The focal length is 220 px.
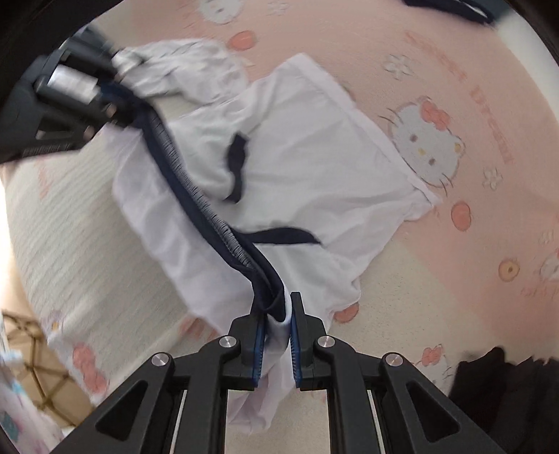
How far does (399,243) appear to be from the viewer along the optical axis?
277 mm

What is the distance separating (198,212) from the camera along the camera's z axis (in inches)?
4.33

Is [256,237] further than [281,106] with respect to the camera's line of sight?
No

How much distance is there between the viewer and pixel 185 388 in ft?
0.189

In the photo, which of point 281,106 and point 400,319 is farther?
point 281,106

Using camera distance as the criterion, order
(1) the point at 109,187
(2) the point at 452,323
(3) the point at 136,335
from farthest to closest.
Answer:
(2) the point at 452,323 > (1) the point at 109,187 > (3) the point at 136,335

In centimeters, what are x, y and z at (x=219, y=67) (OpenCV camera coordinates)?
(-10.0, -27.1, 29.4)

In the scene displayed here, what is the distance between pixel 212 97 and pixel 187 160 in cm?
13.1

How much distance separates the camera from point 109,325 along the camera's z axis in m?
0.147

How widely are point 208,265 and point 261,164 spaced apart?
15.3 cm

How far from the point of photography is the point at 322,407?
163 millimetres

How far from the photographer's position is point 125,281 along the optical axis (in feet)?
0.546

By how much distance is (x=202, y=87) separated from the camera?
256mm

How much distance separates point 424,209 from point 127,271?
42.0 centimetres

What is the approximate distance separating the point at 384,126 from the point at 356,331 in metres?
0.336

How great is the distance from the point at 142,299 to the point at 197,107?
10.25 inches

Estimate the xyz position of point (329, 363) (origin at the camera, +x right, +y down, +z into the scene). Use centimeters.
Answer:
(1.8, 4.9, 6.7)

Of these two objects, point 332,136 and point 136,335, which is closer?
point 136,335

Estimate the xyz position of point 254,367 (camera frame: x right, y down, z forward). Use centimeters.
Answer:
(-0.9, 4.9, 6.6)

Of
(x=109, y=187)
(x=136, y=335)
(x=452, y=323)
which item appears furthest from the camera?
(x=452, y=323)

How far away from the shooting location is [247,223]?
21.2 centimetres

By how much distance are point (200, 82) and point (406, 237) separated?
37.4cm

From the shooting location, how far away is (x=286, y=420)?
0.151m
